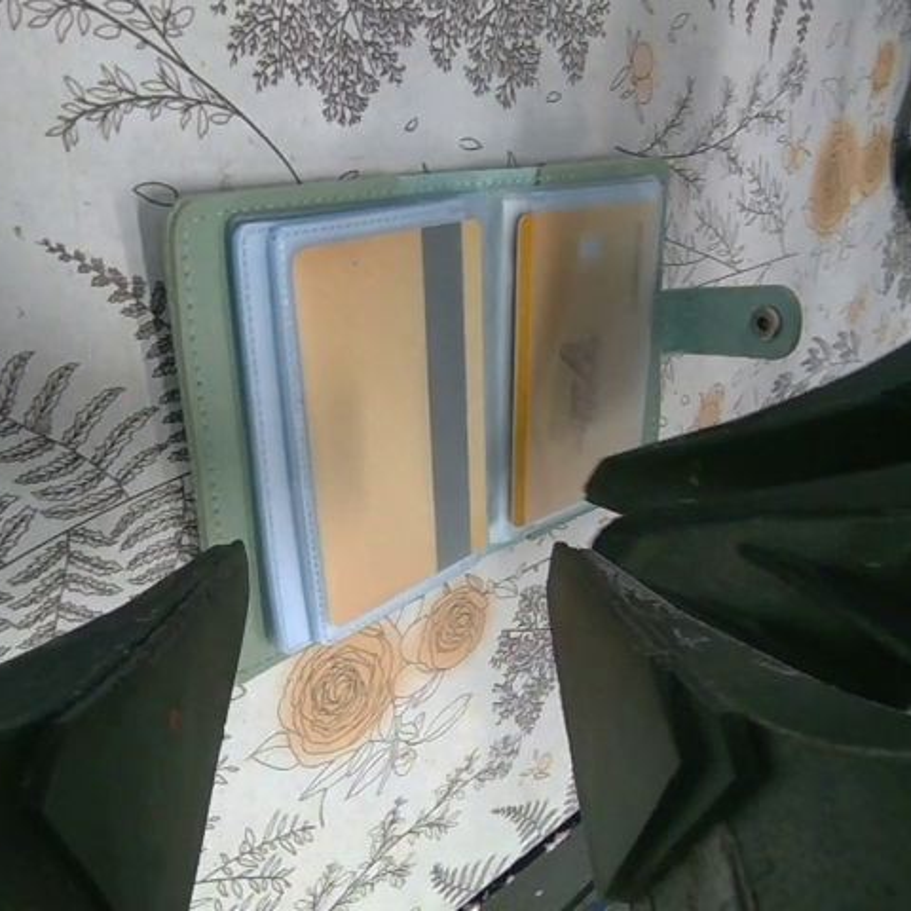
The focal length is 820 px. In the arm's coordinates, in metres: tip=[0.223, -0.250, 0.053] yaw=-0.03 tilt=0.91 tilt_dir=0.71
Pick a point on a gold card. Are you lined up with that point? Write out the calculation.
Gold card: at (390, 285)
Spot straight below the gripper: (295, 517)
Offset right in the image: about 0.026 m
Offset up in the image: about 0.047 m
Image right, in the arm's axes = (cos(yaw), sin(yaw)) = (cos(-0.03), sin(-0.03)) = (1.000, -0.030)
Image up, in the arm's axes = (-sin(yaw), cos(yaw)) = (0.030, 1.000)
Move = offset right * image right + offset up * image up = 0.026 * (1.000, -0.030) + 0.047 * (0.030, 1.000) = (0.027, 0.046) m
New position = tip + move = (0.223, -0.250) + (0.027, 0.046) = (0.250, -0.204) m
Distance to move = sqrt(0.027^2 + 0.046^2) = 0.053 m
Lined up (within 0.02 m)? 0.053 >= 0.02, so no
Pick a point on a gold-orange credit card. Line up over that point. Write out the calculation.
Gold-orange credit card: at (585, 247)
Spot straight below the gripper: (295, 517)
Offset right in the image: about 0.092 m
Offset up in the image: about 0.053 m
Image right, in the arm's axes = (cos(yaw), sin(yaw)) = (cos(-0.03), sin(-0.03)) = (1.000, -0.030)
Image up, in the arm's axes = (-sin(yaw), cos(yaw)) = (0.030, 1.000)
Move = offset right * image right + offset up * image up = 0.092 * (1.000, -0.030) + 0.053 * (0.030, 1.000) = (0.094, 0.050) m
New position = tip + move = (0.223, -0.250) + (0.094, 0.050) = (0.317, -0.200) m
Distance to move = sqrt(0.094^2 + 0.050^2) = 0.106 m
Lined up to begin with (within 0.02 m)? 0.106 >= 0.02, so no
